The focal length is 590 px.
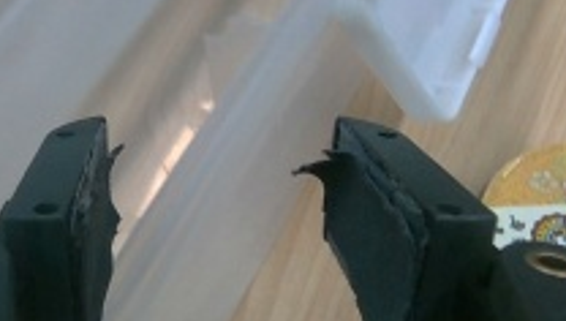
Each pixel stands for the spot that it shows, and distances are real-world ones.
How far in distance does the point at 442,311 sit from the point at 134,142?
17.8cm

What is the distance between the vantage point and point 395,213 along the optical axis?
87 mm

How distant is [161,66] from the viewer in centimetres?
26.2

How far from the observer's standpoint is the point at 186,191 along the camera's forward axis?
4.96 inches

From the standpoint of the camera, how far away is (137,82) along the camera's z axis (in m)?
0.26

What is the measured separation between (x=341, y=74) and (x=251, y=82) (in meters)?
0.12

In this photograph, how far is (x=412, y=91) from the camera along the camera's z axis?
174 mm

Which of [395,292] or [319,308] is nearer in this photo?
[395,292]

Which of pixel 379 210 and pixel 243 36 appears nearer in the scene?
pixel 379 210

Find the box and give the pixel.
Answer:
(9, 23)

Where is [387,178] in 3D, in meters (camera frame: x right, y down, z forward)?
(0.015, 0.003, 0.092)

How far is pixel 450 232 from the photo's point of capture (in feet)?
0.26

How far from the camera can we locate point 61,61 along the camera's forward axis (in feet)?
0.87

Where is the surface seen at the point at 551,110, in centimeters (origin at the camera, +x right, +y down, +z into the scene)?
(9.9, -1.9, 24.6)

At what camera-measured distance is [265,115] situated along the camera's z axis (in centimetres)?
14.2

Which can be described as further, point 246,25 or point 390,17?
point 246,25

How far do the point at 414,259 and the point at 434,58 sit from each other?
0.361 feet

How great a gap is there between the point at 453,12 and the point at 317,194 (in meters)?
0.08
